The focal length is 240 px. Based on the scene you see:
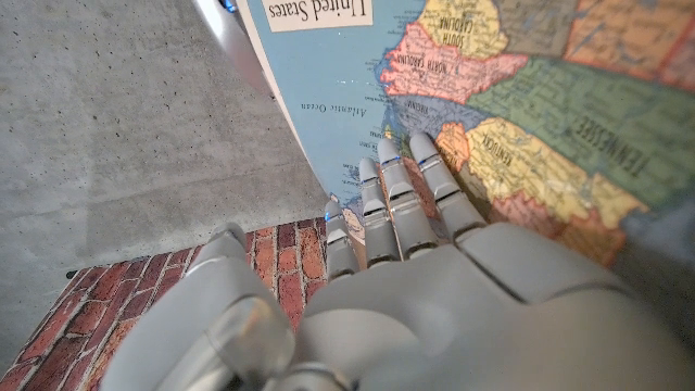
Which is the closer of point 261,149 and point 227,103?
point 227,103

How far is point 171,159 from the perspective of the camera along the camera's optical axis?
74.5cm

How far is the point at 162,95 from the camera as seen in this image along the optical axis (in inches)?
26.04

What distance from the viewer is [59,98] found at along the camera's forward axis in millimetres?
607

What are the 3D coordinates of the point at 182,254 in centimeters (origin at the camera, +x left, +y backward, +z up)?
(52.8, -80.2, -16.1)

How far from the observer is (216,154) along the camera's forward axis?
77.6 cm

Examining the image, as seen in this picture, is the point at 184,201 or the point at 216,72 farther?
the point at 184,201

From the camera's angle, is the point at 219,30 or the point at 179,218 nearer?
the point at 219,30

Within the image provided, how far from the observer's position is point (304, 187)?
3.021 ft

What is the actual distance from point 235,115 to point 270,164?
179 mm

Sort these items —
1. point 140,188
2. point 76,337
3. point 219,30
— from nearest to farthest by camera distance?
point 219,30 < point 76,337 < point 140,188

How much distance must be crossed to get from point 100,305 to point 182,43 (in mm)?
695

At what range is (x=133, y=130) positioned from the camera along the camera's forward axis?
0.683 metres

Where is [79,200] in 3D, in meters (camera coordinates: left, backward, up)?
(0.796, -0.734, 0.004)

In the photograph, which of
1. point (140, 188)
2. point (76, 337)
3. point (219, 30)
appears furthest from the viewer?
point (140, 188)

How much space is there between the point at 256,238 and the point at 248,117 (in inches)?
14.19

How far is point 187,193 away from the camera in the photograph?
811 mm

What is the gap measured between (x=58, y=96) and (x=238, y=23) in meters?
0.746

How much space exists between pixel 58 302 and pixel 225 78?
0.763 meters

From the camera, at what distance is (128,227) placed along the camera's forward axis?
81.3 centimetres

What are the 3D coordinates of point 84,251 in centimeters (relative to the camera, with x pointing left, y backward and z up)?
(86.6, -81.1, -15.3)

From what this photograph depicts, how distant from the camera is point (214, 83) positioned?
68.1 centimetres

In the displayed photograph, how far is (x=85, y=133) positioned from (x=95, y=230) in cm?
31.0
